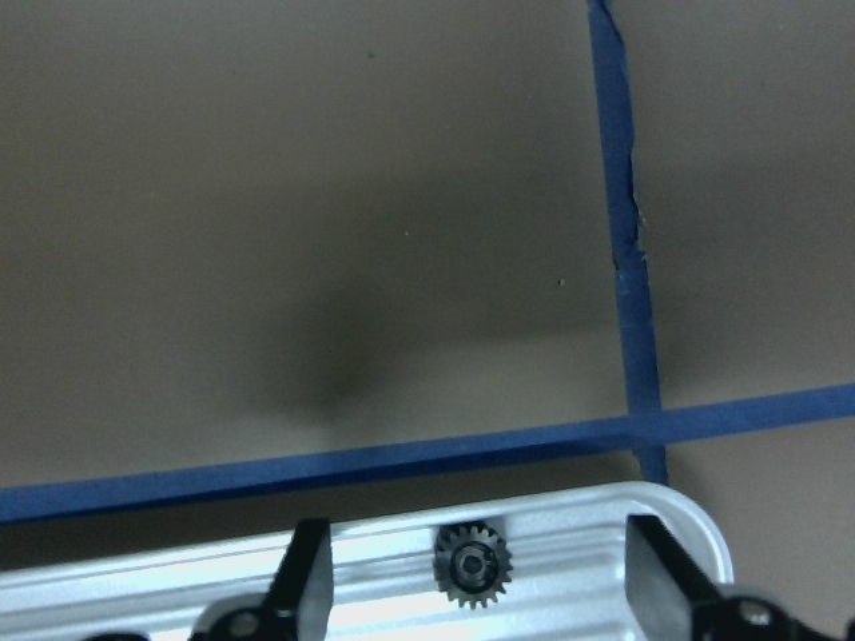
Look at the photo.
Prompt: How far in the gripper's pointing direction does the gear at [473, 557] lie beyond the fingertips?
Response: 6 millimetres

